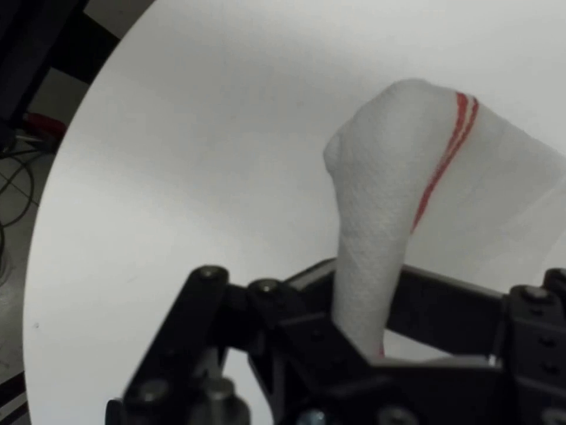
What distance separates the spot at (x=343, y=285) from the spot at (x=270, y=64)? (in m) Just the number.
0.303
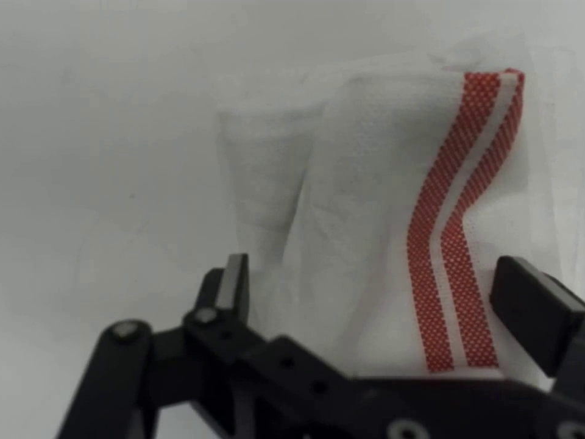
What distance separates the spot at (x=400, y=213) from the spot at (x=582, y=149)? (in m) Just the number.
0.100
